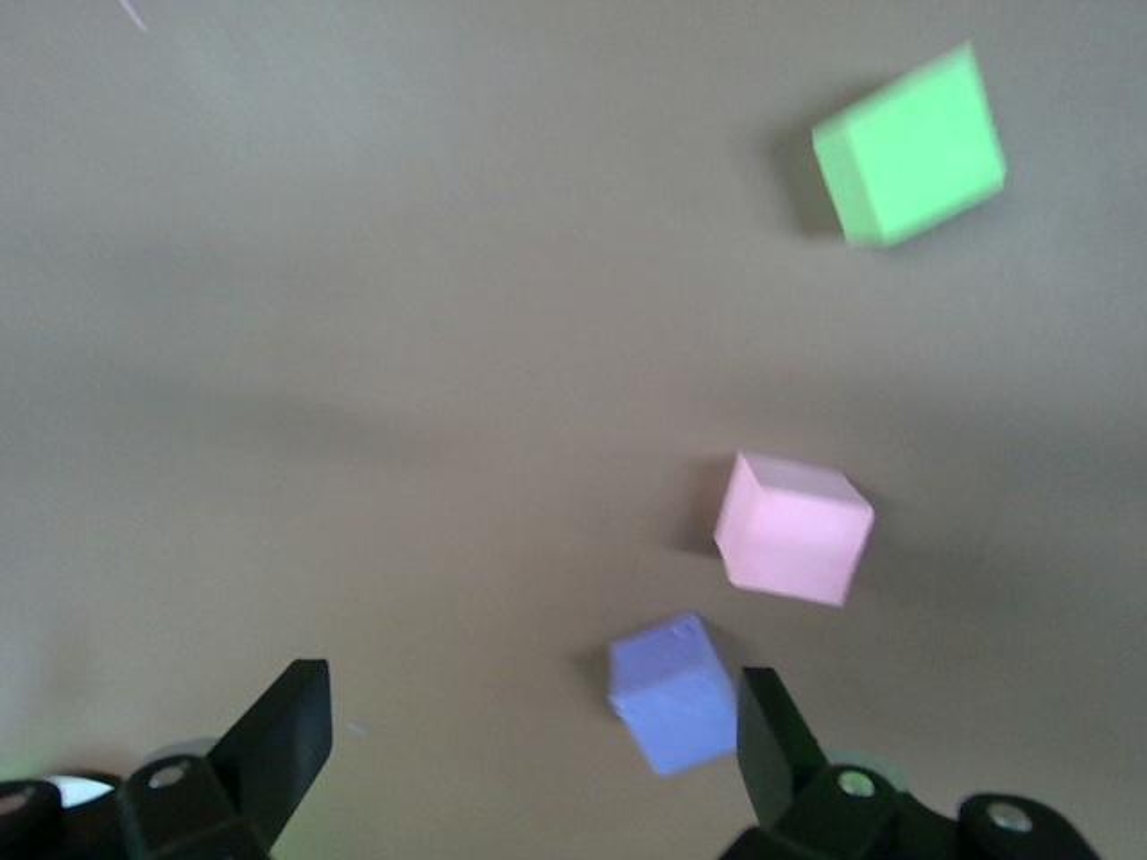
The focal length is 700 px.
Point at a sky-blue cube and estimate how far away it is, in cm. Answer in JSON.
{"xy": [671, 688], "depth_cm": 40.7}
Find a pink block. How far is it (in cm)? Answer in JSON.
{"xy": [794, 524], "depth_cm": 37.4}
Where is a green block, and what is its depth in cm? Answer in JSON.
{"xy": [909, 156], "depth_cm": 31.5}
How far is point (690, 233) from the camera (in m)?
0.389
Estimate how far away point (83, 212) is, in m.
0.404
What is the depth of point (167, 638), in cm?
48.5
